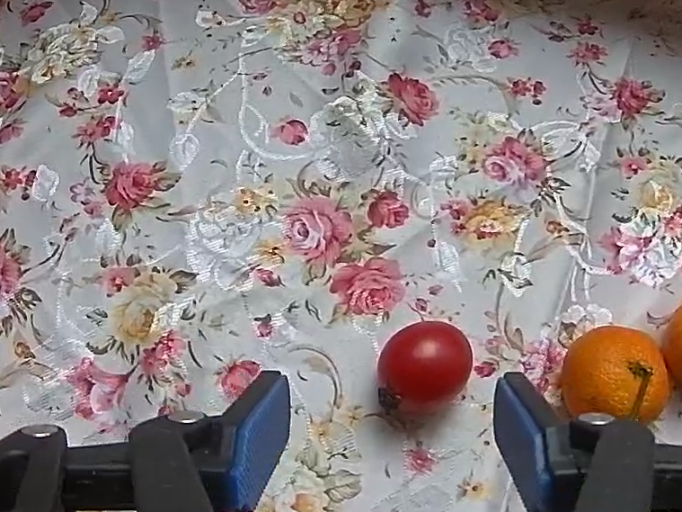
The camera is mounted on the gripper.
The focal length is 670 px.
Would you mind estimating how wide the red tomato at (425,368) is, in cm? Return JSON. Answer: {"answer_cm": 3.4}
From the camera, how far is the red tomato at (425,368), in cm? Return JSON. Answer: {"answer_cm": 22.9}
